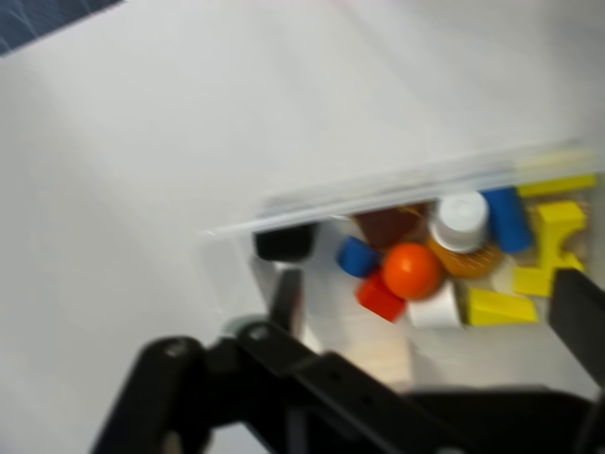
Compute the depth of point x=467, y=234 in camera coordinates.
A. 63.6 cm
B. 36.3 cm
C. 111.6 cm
B
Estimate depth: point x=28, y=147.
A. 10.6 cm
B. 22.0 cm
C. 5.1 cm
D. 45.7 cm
D
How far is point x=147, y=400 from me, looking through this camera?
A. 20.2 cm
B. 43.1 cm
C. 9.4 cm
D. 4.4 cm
C
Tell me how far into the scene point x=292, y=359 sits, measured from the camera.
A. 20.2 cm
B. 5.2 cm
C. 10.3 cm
C
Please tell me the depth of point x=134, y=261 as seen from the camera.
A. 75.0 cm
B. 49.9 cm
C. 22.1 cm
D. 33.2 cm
B
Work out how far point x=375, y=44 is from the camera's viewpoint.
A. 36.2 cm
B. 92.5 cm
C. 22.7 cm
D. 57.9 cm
A
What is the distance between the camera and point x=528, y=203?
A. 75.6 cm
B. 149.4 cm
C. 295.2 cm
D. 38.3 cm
D
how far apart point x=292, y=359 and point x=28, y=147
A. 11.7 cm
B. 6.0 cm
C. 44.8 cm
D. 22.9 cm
C
